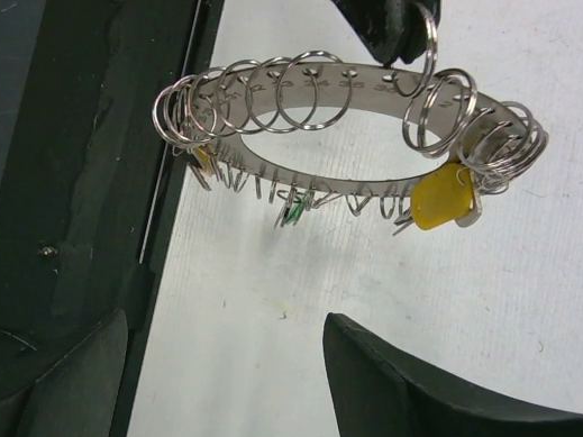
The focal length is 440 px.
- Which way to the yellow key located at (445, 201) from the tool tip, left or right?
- right
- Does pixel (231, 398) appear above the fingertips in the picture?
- no
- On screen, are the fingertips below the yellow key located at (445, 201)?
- yes
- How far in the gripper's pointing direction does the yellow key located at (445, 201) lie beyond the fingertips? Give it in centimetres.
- ~6.1 cm
